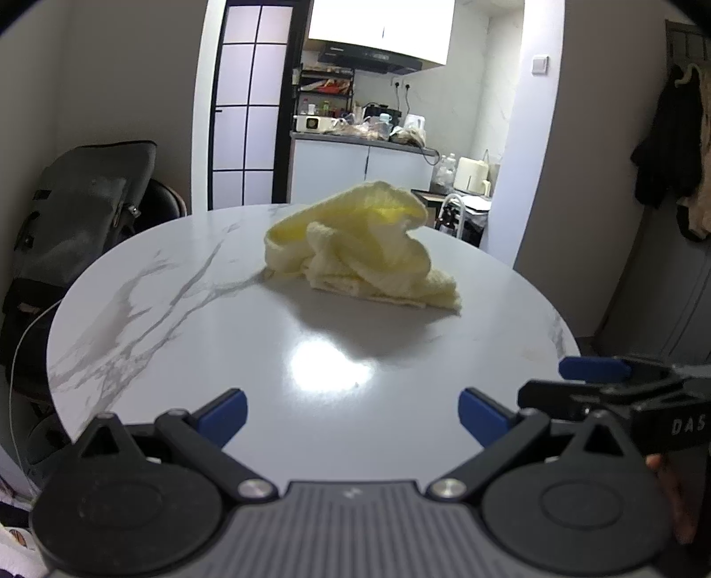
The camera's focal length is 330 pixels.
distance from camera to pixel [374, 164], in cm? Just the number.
200.4

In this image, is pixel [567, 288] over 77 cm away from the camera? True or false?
True.

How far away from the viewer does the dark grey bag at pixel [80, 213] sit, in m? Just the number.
0.511

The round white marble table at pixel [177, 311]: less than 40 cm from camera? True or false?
True.

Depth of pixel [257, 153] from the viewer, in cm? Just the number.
227.2

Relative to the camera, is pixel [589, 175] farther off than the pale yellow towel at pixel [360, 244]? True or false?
True.

